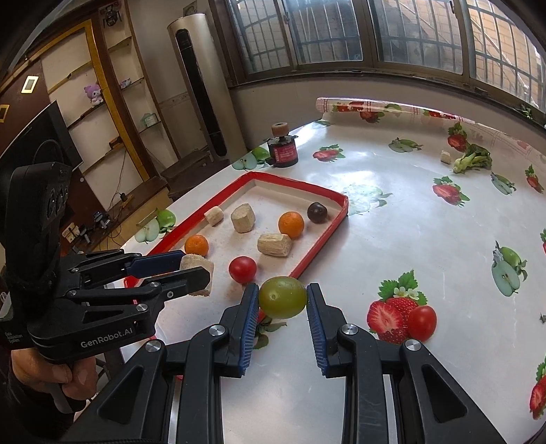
dist the surface at 189,94 to the tablecloth at pixel 398,220	2060 millimetres.
depth to the tablecloth at pixel 398,220	265 millimetres.
range offset the surface at 196,264 behind the green grape at pixel 283,296	63 millimetres.
the surface at 226,406 vs the surface at 142,134 nearer camera	The surface at 226,406.
the surface at 302,337 distance from viewpoint	187 millimetres.
distant one of the surface at 396,94, the surface at 283,70	The surface at 283,70.
